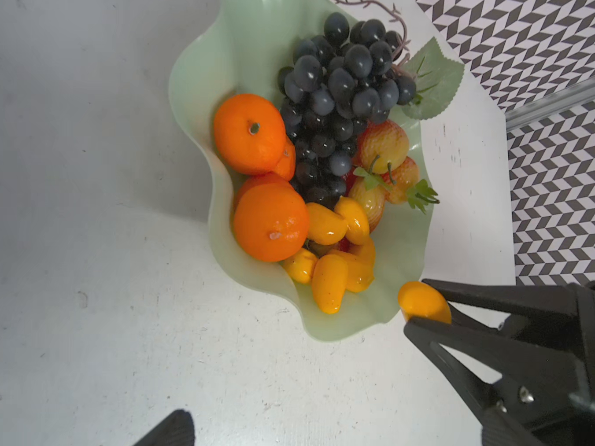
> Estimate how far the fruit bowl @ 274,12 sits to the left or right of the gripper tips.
3.0 centimetres left
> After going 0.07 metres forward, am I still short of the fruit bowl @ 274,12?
yes
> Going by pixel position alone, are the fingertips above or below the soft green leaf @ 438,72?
below
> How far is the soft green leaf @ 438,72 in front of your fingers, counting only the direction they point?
19.9 centimetres
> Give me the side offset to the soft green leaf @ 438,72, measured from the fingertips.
9.1 centimetres right
